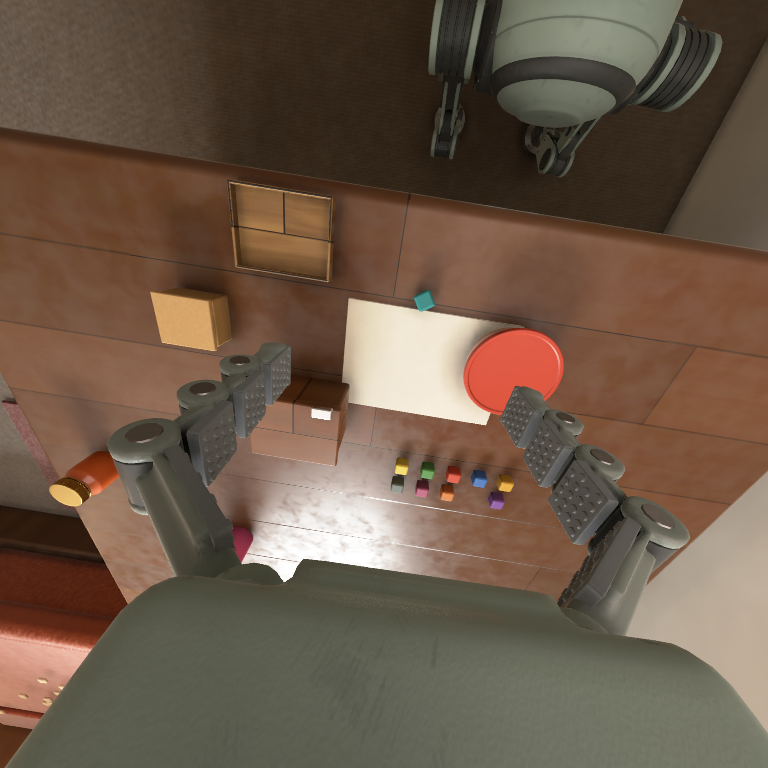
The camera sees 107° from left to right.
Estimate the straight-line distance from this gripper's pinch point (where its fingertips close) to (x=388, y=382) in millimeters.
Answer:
321

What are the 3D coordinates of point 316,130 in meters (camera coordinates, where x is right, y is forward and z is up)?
(-0.217, 0.906, 0.815)

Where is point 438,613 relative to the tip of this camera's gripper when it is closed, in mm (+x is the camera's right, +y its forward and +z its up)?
(-1, -110, -32)

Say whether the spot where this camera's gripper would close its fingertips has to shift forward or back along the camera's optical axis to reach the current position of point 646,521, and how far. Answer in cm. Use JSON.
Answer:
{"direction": "back", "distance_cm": 7.2}

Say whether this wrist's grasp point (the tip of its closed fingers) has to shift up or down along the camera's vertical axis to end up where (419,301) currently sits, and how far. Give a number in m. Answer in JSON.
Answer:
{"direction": "up", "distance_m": 0.112}

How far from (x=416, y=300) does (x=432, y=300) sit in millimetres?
22

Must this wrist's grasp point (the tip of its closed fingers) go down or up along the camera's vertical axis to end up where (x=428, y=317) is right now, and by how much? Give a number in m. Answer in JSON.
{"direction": "up", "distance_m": 0.098}

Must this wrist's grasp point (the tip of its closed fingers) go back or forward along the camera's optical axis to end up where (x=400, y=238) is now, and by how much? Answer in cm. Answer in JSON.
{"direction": "forward", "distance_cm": 22.3}

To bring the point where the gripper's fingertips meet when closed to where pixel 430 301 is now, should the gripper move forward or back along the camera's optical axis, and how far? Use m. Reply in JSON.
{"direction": "forward", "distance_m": 0.232}

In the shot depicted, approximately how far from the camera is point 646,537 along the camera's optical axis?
0.244 feet

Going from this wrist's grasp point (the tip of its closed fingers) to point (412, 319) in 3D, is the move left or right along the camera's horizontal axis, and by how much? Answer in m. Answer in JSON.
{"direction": "right", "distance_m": 0.033}

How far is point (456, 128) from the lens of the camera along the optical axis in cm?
73.6

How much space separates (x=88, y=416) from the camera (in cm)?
55.7

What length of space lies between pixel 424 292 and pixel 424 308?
0.069ft

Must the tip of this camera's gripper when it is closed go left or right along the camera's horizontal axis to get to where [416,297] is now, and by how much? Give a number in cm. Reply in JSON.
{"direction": "right", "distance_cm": 3.5}

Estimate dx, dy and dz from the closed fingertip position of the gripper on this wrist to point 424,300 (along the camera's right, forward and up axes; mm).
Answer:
(46, 233, 113)

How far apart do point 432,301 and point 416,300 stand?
0.022 m

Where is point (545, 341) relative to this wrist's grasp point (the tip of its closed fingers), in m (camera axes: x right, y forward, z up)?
(0.205, 0.224, 0.056)

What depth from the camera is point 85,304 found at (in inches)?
17.66

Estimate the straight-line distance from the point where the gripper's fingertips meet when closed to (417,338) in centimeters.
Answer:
29.3
